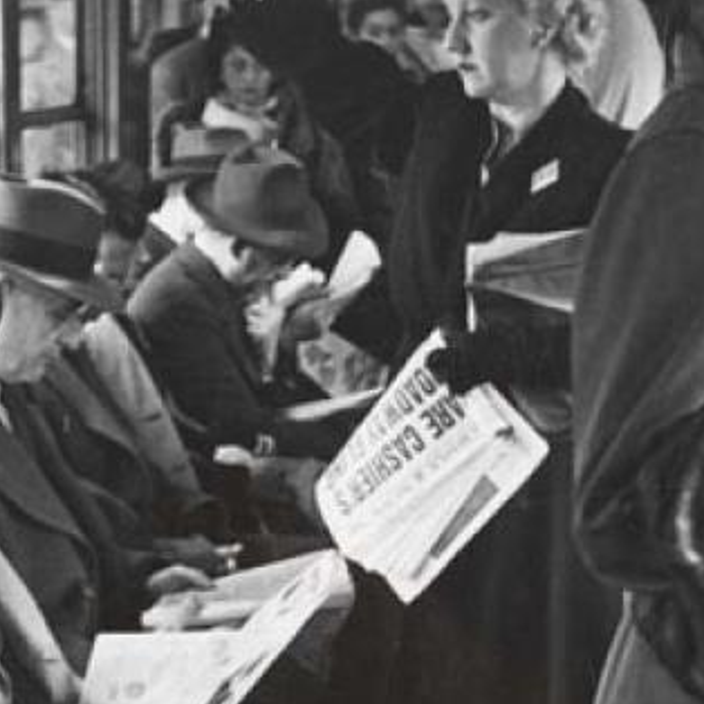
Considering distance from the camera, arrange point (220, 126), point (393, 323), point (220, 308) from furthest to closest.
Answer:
point (220, 126) → point (220, 308) → point (393, 323)

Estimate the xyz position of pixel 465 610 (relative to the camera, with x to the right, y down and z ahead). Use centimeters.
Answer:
(16, 36, 272)

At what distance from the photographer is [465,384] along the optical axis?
251 centimetres

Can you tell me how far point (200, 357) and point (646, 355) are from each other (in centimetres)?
315

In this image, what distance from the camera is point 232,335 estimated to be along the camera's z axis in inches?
186

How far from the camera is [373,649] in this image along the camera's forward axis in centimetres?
336

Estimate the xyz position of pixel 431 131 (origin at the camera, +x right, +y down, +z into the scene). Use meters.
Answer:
(0.11, -0.31, 2.74)

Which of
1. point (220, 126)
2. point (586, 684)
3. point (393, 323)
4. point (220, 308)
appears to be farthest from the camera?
point (220, 126)

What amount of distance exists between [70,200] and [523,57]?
1118 mm

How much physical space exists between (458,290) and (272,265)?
2.25m

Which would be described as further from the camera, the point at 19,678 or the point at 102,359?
the point at 102,359

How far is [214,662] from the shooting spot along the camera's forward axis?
7.65 feet

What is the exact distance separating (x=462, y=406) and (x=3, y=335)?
3.56ft

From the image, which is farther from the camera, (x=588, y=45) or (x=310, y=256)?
(x=310, y=256)

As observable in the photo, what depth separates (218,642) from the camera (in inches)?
94.6

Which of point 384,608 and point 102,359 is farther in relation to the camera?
point 102,359

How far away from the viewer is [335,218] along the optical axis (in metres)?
5.61

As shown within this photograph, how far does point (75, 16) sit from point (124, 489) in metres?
3.50

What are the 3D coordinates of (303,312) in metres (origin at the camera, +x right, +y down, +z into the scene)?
(-0.13, -0.11, 5.37)

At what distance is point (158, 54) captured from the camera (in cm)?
710

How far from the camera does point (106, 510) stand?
3.70 meters

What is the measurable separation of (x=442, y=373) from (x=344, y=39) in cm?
79

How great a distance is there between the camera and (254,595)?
3.26m
